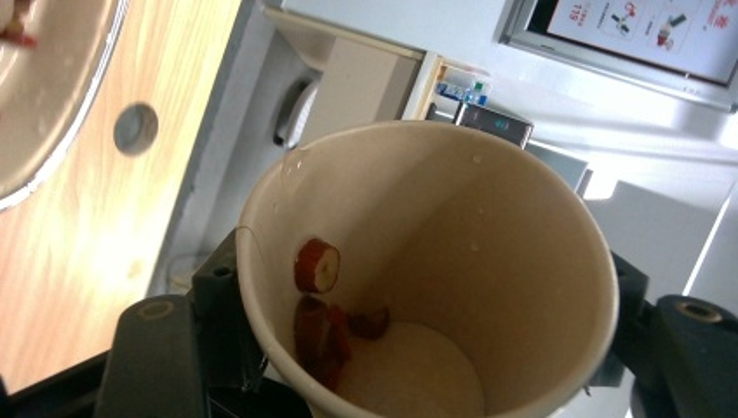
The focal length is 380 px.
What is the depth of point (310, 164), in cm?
9.4
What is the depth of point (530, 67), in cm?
133.3
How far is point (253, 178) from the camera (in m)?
1.907
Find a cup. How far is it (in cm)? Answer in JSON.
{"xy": [460, 229], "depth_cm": 12.3}
